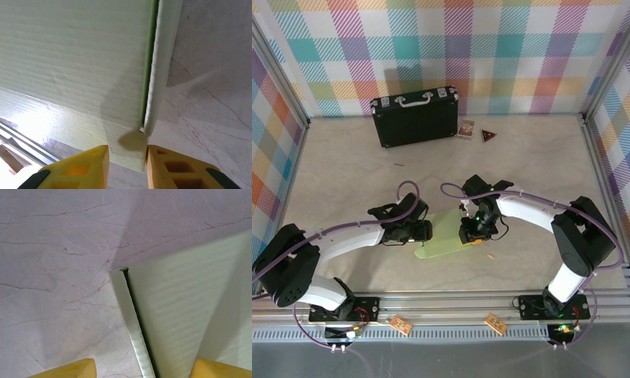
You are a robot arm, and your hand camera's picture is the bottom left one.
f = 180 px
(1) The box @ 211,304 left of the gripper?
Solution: nope
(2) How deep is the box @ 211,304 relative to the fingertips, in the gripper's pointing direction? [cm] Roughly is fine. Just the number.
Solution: 2
